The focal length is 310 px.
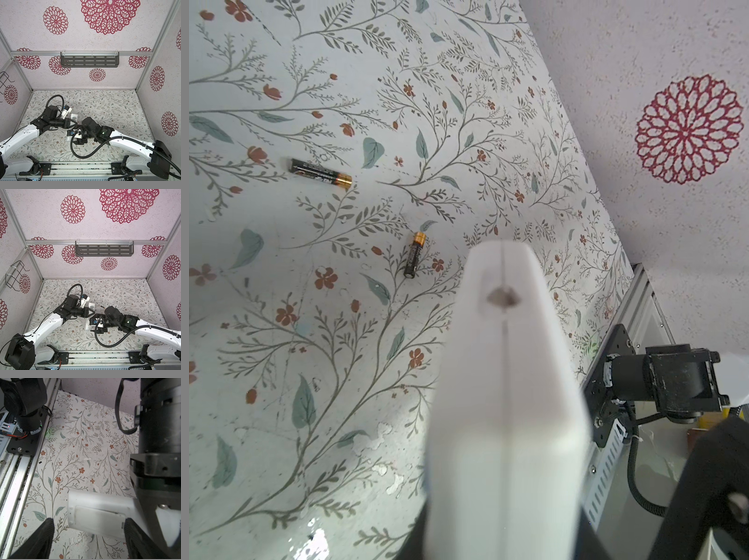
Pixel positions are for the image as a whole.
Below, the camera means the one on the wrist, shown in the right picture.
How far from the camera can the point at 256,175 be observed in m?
0.240

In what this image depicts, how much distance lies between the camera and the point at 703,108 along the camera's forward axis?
498mm

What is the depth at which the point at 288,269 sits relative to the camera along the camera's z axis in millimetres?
240

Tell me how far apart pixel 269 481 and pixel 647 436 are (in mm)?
539

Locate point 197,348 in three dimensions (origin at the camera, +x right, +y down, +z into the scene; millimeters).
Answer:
(-156, 37, 202)

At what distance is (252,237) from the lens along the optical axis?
231 millimetres

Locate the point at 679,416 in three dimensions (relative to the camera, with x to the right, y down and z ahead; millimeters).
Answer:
(270, 165, 375)

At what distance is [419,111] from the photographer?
35.2 centimetres

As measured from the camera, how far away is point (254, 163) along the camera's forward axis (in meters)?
0.242

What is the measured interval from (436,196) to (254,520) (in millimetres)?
273

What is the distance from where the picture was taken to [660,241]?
24.96 inches

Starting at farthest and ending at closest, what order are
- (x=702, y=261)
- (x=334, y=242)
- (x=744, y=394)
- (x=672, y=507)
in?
1. (x=702, y=261)
2. (x=744, y=394)
3. (x=334, y=242)
4. (x=672, y=507)

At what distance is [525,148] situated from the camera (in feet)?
1.546

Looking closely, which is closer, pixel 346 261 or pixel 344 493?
pixel 344 493

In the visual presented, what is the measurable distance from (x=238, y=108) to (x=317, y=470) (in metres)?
0.244

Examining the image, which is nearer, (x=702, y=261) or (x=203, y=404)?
(x=203, y=404)

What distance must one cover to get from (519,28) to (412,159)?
401 mm
